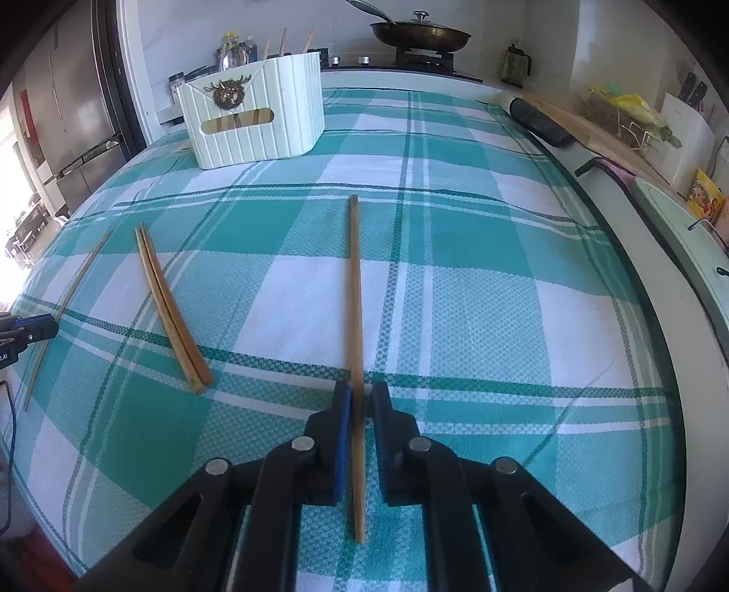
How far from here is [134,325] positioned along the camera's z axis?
0.153 metres

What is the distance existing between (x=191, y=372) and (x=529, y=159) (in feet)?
1.453

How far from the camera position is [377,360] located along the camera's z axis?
0.140 m

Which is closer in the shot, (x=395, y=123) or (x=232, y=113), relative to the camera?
(x=232, y=113)

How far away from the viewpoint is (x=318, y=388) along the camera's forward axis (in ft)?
0.432

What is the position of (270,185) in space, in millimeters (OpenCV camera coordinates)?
(-88, -127, 244)

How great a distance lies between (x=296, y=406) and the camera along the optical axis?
0.126m

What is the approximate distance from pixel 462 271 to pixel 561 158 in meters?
0.306

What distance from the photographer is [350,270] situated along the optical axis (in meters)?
0.175

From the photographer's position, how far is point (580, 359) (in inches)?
5.19

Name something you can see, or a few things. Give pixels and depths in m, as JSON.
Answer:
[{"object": "white holder", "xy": [255, 114], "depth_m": 0.232}, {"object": "checked cloth", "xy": [479, 283], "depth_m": 0.167}]

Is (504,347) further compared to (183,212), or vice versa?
(183,212)

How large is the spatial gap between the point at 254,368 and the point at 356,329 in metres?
0.058

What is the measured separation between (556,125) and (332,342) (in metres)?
0.443

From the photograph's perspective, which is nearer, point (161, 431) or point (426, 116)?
point (161, 431)

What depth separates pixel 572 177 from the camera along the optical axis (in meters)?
0.257

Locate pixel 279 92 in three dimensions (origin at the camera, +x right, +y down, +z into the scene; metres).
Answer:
(-0.083, -0.230, 0.213)

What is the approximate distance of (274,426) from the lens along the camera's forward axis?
0.395ft
